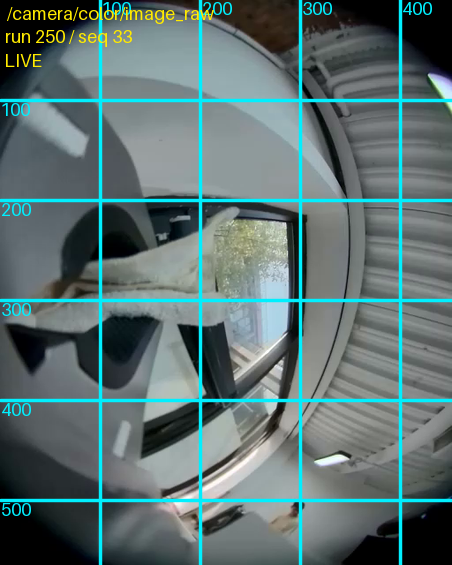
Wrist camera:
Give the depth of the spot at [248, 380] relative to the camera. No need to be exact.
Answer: 68 centimetres
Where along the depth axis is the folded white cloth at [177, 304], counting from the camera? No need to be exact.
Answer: 10 centimetres
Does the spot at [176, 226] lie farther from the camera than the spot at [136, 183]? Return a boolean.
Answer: true
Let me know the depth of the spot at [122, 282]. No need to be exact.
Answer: 8 centimetres
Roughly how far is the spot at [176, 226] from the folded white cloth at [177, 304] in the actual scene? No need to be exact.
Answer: 25 centimetres
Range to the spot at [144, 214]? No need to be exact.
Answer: 7 centimetres
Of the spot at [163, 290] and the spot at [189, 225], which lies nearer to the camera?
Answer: the spot at [163, 290]
